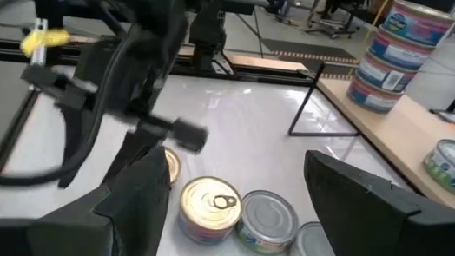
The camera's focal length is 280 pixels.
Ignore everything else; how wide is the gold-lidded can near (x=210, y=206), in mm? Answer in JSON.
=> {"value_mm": 83}
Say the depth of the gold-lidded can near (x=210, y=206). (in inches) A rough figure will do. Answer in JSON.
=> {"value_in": 15}
